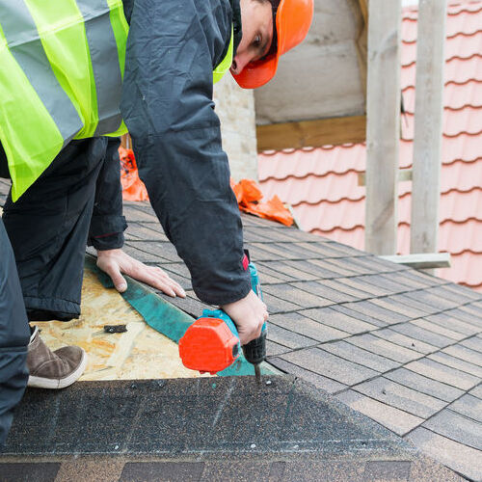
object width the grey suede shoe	0.3 feet
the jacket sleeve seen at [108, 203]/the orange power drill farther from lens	the jacket sleeve
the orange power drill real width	0.6 feet
